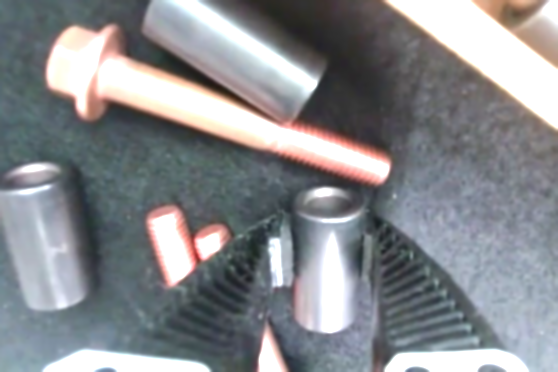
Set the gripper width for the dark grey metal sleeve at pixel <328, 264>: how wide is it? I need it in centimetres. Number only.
1.8
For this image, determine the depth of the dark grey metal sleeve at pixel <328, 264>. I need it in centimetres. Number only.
11.2
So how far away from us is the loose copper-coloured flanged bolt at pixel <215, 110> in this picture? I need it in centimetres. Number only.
11.0
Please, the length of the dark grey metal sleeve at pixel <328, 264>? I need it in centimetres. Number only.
3.8
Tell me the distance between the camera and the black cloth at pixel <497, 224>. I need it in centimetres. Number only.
12.8
